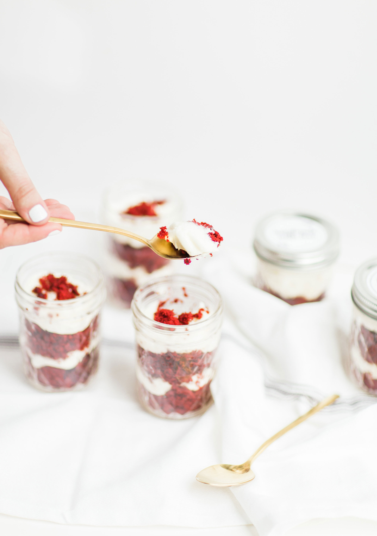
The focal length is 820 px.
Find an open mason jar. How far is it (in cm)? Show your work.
Pixel: (60, 320)
Edges: (60, 253), (60, 391)
Span in pixels = 391 - 253 = 138 px
Actual span ≈ 10.4 cm
Depth = focal length × actual span / span in pixels = 820 × 10.4 / 138 = 61.8 cm
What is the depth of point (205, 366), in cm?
60.5
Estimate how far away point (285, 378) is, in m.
0.658
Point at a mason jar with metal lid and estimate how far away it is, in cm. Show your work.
Pixel: (295, 255)
Edges: (294, 212), (296, 304)
Span in pixels = √((296 - 294)² + (304 - 212)²) = 92 px
Actual span ≈ 8.0 cm
Depth = focal length × actual span / span in pixels = 820 × 8.0 / 92 = 71.3 cm
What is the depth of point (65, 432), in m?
0.601
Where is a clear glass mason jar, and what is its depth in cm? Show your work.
Pixel: (176, 346)
Edges: (173, 418), (179, 275)
Span in pixels = √((179 - 173)² + (418 - 275)²) = 143 px
Actual span ≈ 10.5 cm
Depth = focal length × actual span / span in pixels = 820 × 10.5 / 143 = 60.2 cm
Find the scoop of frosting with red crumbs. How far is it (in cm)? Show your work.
Pixel: (192, 237)
Edges: (160, 231), (221, 241)
Span in pixels = √((221 - 160)² + (241 - 231)²) = 62 px
Actual span ≈ 4.3 cm
Depth = focal length × actual span / span in pixels = 820 × 4.3 / 62 = 56.9 cm
